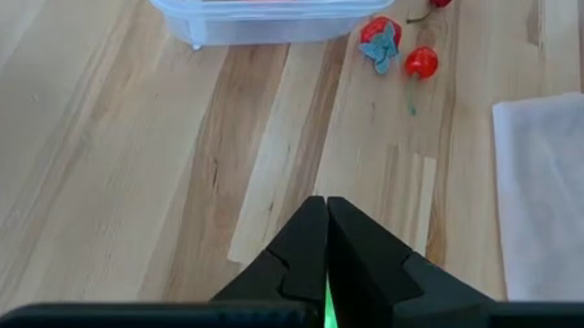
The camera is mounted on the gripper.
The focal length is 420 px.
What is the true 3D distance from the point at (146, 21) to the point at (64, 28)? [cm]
5.5 cm.
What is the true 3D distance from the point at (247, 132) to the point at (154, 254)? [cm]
9.9 cm.
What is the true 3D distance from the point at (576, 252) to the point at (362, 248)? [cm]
31.3 cm.
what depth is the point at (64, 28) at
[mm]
288 mm.
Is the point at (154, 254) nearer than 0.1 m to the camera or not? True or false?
False.
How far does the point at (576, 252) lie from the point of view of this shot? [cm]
31.3 cm.
